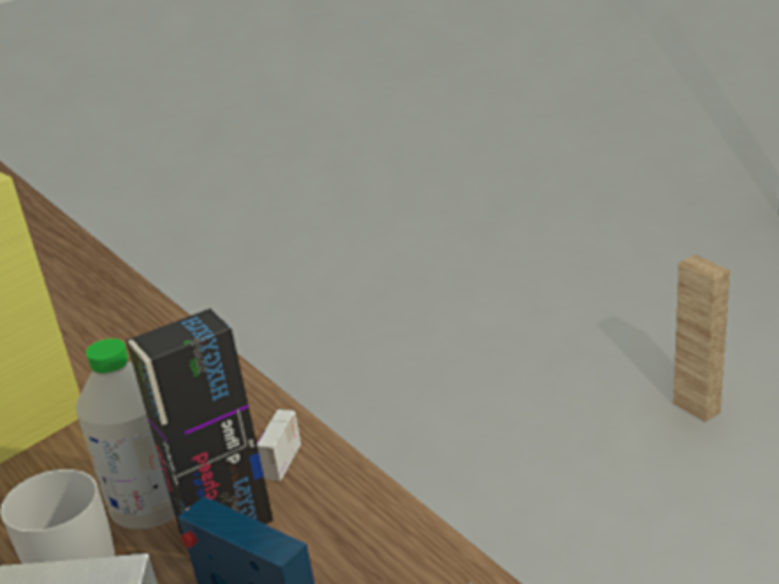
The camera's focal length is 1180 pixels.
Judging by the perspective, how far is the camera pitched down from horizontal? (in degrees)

About 30 degrees.

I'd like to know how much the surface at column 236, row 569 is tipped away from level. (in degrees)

About 90 degrees.

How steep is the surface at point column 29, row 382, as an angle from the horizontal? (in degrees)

About 90 degrees.

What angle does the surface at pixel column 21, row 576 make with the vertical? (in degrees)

About 90 degrees.

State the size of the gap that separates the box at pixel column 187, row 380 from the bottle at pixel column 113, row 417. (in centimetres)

About 1.9 cm.

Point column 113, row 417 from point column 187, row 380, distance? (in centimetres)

About 9.2 cm.

